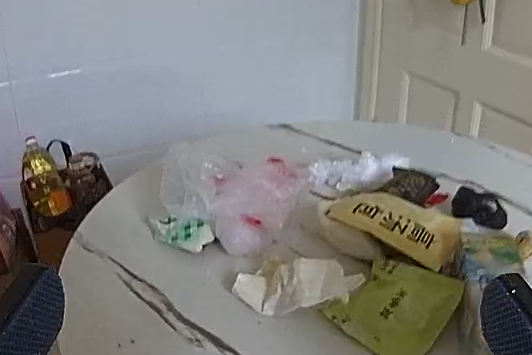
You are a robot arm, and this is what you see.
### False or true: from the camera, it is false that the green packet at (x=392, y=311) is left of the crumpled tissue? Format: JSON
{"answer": "true"}

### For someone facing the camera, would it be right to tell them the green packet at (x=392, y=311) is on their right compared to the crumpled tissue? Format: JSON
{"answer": "no"}

